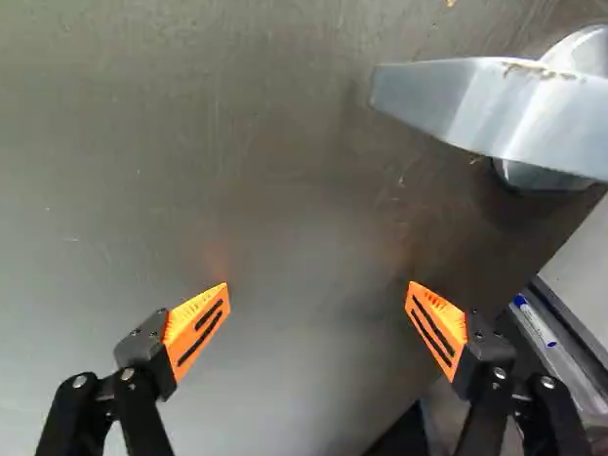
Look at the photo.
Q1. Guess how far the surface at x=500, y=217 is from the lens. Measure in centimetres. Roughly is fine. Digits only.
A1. 20

